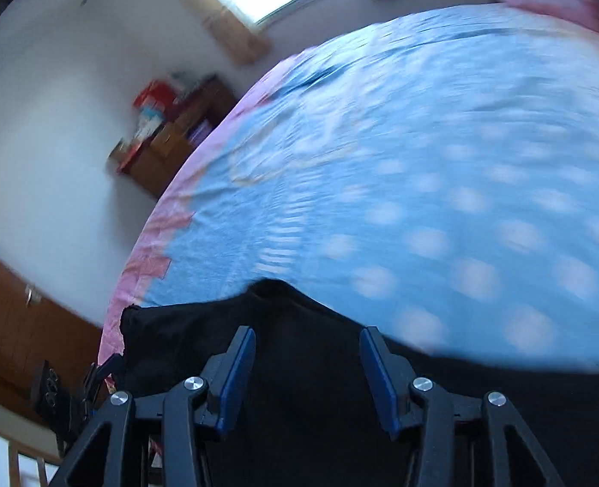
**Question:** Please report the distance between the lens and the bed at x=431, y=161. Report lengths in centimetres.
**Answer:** 25 cm

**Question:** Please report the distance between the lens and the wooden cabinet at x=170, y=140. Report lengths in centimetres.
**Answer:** 170 cm

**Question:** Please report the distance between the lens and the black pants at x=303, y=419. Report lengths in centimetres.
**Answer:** 16 cm

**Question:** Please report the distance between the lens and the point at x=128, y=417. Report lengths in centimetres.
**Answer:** 5 cm

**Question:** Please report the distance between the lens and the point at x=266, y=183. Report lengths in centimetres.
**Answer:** 42 cm

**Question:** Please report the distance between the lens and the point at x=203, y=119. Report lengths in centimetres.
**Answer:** 203 cm

